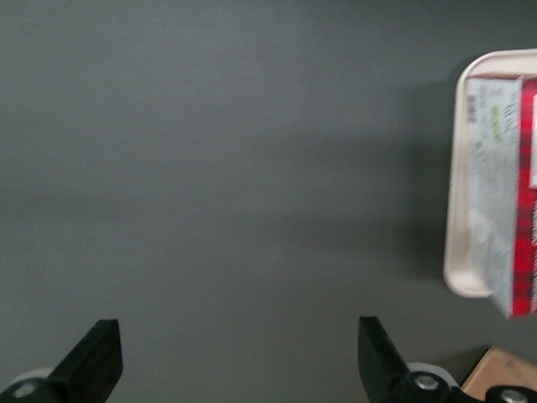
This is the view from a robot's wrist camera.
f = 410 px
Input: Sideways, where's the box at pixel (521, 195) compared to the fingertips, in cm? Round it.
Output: 23 cm right, roughly.
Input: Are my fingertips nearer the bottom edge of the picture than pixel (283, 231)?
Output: Yes.
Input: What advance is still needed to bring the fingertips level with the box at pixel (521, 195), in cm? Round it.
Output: About 18 cm along the axis.
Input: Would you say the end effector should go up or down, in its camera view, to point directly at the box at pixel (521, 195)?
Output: Go up to aim at the box at pixel (521, 195).
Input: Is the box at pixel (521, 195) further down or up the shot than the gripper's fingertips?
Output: The box at pixel (521, 195) is further up in the shot.
